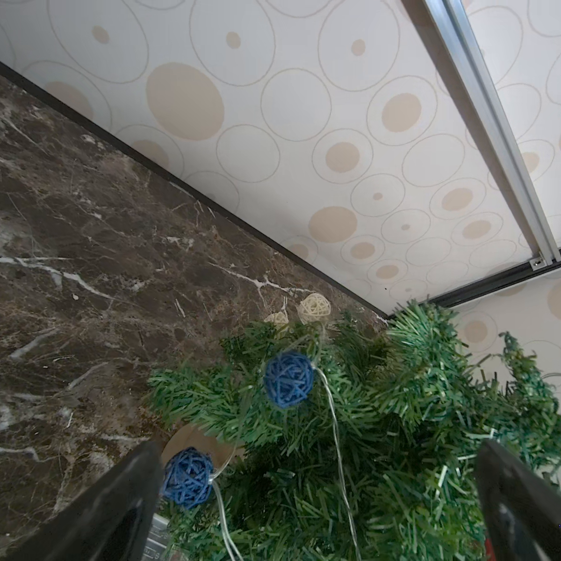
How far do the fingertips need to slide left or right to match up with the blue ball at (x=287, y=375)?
16 mm to the left
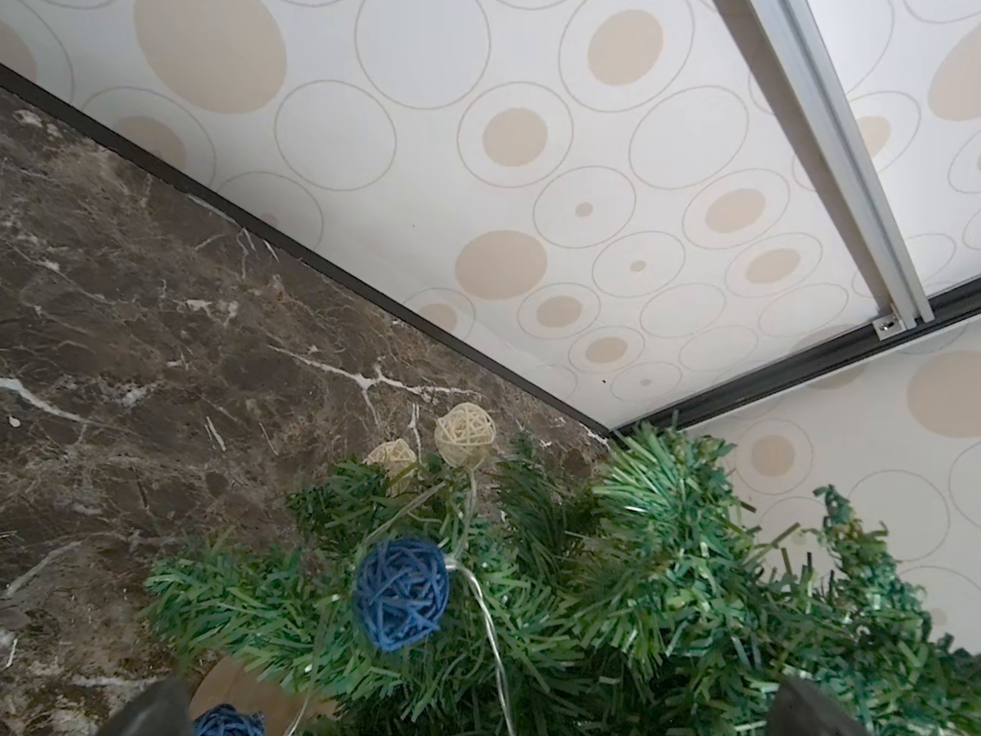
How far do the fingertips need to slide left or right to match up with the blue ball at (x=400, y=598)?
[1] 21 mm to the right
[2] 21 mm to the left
[2]
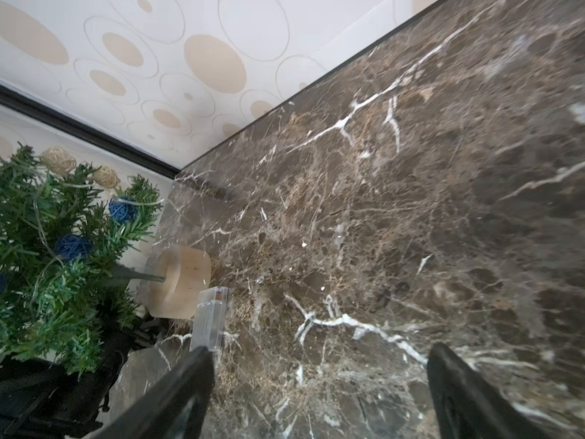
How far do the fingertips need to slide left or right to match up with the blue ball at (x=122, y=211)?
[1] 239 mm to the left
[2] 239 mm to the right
[1]
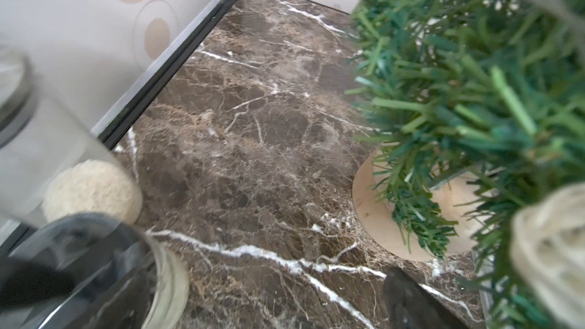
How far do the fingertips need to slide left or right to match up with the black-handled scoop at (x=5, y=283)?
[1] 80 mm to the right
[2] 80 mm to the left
[2]
